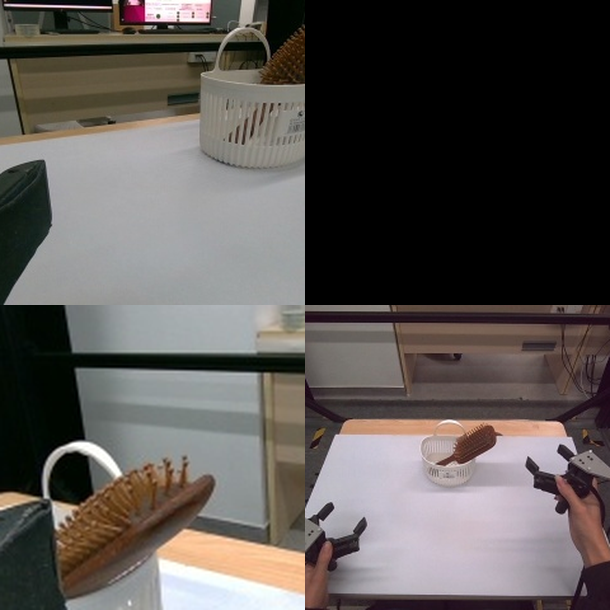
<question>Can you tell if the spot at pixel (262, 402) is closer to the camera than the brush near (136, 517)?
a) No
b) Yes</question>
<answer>a) No</answer>
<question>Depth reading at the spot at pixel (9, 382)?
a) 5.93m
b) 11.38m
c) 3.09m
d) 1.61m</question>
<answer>d) 1.61m</answer>
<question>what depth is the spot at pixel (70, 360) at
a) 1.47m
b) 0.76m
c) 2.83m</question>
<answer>a) 1.47m</answer>
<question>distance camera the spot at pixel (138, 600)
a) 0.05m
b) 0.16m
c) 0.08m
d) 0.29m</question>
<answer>d) 0.29m</answer>
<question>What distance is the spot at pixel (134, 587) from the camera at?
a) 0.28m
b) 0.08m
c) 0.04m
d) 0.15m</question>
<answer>a) 0.28m</answer>
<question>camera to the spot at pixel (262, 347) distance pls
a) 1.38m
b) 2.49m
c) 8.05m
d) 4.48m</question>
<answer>a) 1.38m</answer>
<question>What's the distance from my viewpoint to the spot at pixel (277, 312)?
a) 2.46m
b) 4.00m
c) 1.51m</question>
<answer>c) 1.51m</answer>
